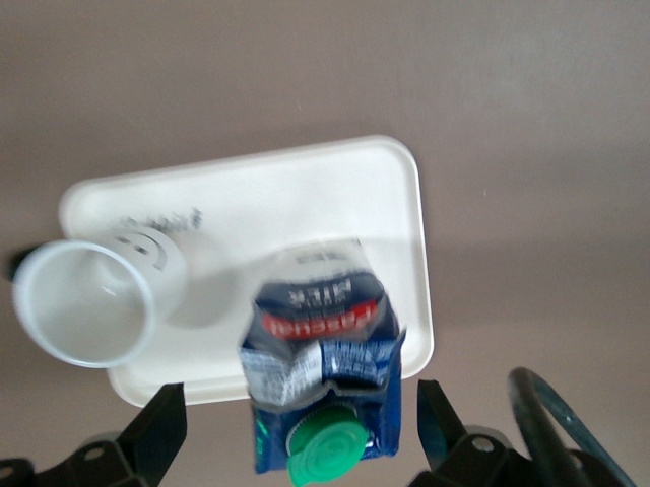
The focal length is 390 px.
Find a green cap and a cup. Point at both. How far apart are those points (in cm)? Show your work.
Green cap: at (326, 445), depth ≈ 16.3 cm
Cup: at (91, 298), depth ≈ 31.1 cm
Offset across the image ≈ 19.2 cm
Depth offset = 31.1 − 16.3 = 14.8 cm
Straight-line distance = √(offset across the image² + depth offset²) = √(19.2² + 14.8²) = 24.2 cm
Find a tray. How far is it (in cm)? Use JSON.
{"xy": [231, 212], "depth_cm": 33.6}
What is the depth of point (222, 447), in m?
0.402
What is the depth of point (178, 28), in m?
0.309
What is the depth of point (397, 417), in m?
0.179
